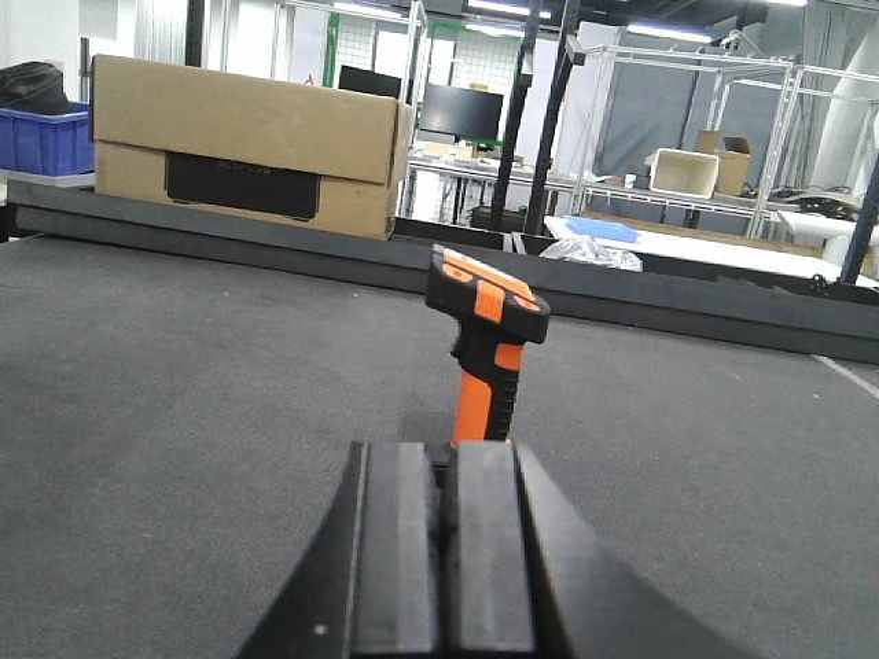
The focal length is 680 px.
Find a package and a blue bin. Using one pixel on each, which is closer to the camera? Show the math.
Package: at (309, 157), depth ≈ 108.8 cm
Blue bin: at (47, 144), depth ≈ 174.5 cm
Comparison: 108.8 < 174.5
Answer: package
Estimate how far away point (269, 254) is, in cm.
110.9
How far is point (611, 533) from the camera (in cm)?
51.1
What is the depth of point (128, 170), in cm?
110.4
